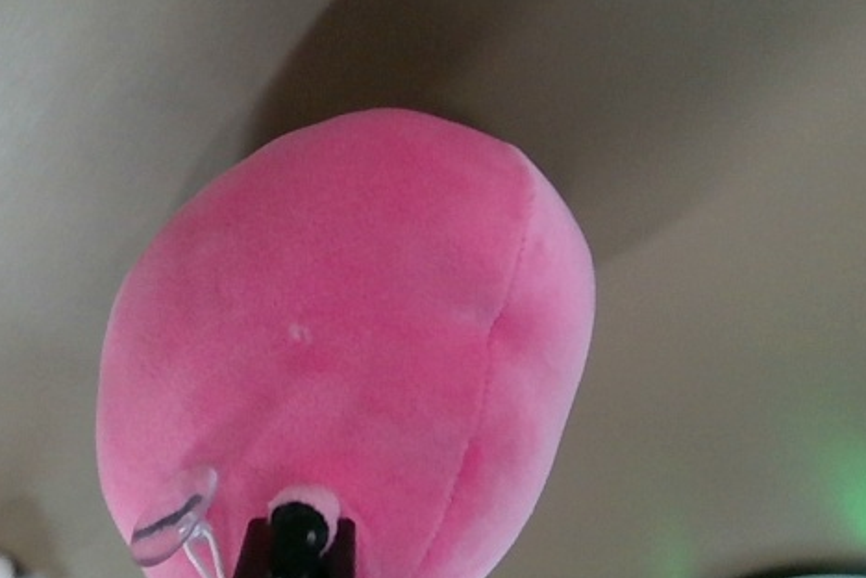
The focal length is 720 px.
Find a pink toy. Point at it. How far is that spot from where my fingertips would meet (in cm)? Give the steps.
Where the fingertips would meet: pixel (301, 556), depth ≈ 16.4 cm
Pink toy: pixel (350, 338), depth ≈ 17.1 cm
Ahead = object depth − fingertip depth = 17.1 − 16.4 = 0.7 cm
Right of the fingertips ≈ 1.1 cm
Down from the fingertips ≈ -5.0 cm
Straight-line distance = √(ahead² + right² + down²) = √(0.7² + 1.1² + (-5.0)²) = 5.2 cm
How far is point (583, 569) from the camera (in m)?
0.54
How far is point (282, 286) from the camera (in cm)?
17.8
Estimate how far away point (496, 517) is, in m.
0.17
